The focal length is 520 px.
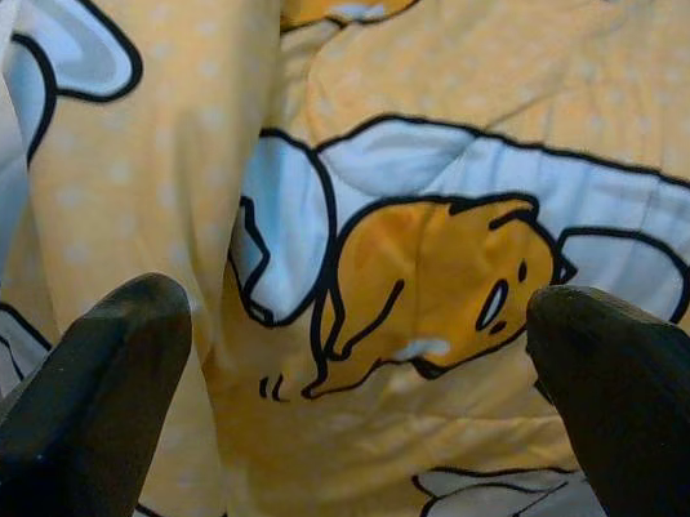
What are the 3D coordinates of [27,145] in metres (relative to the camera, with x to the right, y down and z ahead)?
(-0.153, -0.055, 0.241)

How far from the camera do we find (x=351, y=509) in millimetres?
419

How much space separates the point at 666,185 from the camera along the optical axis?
0.303 meters

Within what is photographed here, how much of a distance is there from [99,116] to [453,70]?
0.686 feet

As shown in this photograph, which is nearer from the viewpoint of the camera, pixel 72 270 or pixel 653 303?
pixel 72 270

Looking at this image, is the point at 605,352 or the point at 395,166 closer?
the point at 605,352

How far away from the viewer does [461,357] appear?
32.3 centimetres

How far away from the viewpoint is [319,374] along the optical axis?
31.2 centimetres

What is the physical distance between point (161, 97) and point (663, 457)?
0.803ft

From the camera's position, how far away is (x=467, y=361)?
1.072ft

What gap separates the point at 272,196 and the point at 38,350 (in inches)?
6.69

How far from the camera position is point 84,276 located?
24.7 centimetres

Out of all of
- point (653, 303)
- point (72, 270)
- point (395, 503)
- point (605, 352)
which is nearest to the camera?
point (605, 352)

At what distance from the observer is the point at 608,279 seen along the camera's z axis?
11.96 inches

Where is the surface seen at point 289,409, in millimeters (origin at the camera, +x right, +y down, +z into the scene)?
(-37, 100, 343)

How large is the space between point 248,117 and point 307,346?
0.427 feet

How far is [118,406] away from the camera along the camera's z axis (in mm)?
68

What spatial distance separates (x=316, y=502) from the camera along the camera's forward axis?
413 mm

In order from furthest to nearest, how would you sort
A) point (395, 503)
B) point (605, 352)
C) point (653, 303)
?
point (395, 503) > point (653, 303) > point (605, 352)

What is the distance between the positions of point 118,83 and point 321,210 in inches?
4.80

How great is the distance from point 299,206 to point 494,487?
266 millimetres

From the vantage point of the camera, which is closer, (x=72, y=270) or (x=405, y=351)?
(x=72, y=270)

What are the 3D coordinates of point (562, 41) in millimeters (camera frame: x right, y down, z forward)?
(147, -147, 354)
